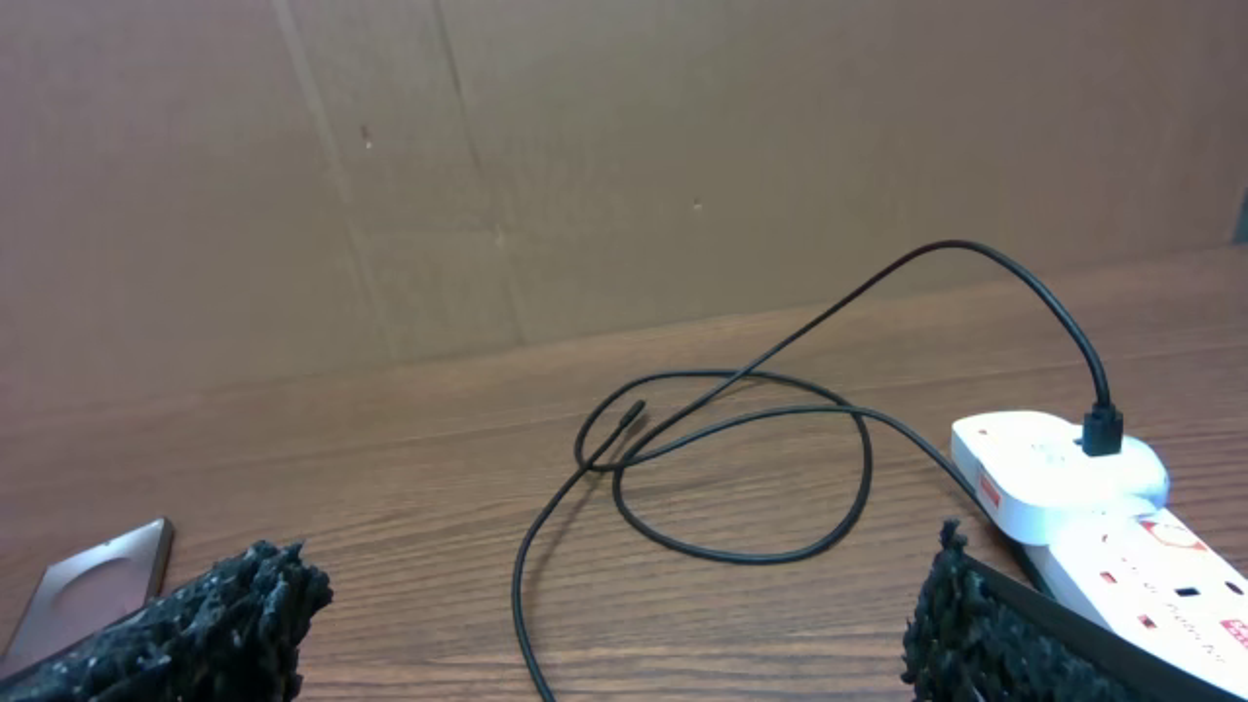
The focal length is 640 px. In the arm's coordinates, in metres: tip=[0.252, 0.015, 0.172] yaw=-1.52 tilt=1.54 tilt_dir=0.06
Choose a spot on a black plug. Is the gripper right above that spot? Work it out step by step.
Black plug: pixel (1102, 420)
Spot straight below the gripper: below the picture
Error right in the picture ~ 0.196 m
Error up in the picture ~ 0.169 m
Picture right, in the arm's axes = (cos(yaw), sin(yaw)) = (cos(-1.52), sin(-1.52)) = (0.051, -0.999)
Picture up, in the arm's axes = (-sin(yaw), cos(yaw)) = (0.999, 0.051)
Move = error right * picture right + error up * picture up = 0.196 * (0.051, -0.999) + 0.169 * (0.999, 0.051) = (0.179, -0.187) m
New position = tip + move = (0.252, 0.015) + (0.179, -0.187) = (0.431, -0.172) m
Distance to move = sqrt(0.179**2 + (-0.187)**2) = 0.259 m
Lined up (within 0.02 m)? 0.259 >= 0.02, so no
